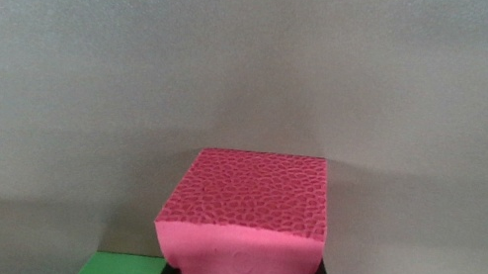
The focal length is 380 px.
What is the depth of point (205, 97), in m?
0.17
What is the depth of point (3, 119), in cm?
19.4
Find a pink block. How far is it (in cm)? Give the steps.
Location: (241, 225)
Edges: (165, 256), (321, 256)
Size in pixels = 321 - 165 = 156 px
True size ~ 5.5 cm
Distance = focal length * true size / size in pixels = 380 * 5.5 / 156 = 13.4 cm
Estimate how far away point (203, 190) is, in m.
0.15
